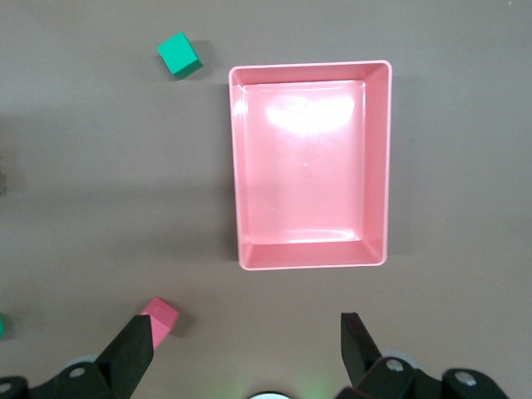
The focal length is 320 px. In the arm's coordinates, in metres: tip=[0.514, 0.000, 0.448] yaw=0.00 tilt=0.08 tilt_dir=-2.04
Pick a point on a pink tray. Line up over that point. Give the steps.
Pink tray: pixel (378, 167)
Spot straight below the gripper: (267, 188)
Gap right in the image: about 0.186 m
Gap up in the image: about 0.043 m
Image right, in the arm's axes = (cos(yaw), sin(yaw)) = (cos(0.00), sin(0.00)) = (1.000, 0.000)
Image up, in the arm's axes = (-sin(yaw), cos(yaw)) = (0.000, 1.000)
Move = gap right * image right + gap up * image up = 0.186 * (1.000, 0.000) + 0.043 * (0.000, 1.000) = (0.186, 0.043) m
Target = tip + move = (0.514, 0.000) + (0.186, 0.043) = (0.700, 0.043) m
Distance to move = sqrt(0.186^2 + 0.043^2) = 0.191 m
Lined up already (within 0.02 m)? 0.191 >= 0.02, so no
